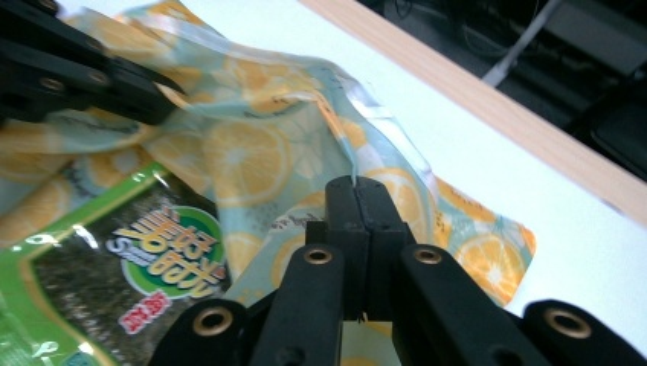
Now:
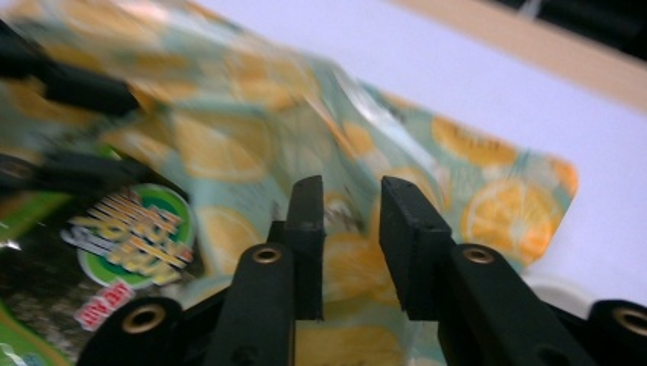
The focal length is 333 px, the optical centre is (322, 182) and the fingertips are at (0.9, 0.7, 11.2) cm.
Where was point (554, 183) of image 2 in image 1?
[521, 244]
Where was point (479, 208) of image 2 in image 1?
[470, 252]
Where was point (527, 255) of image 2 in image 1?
[503, 298]
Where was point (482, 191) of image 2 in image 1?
[473, 239]
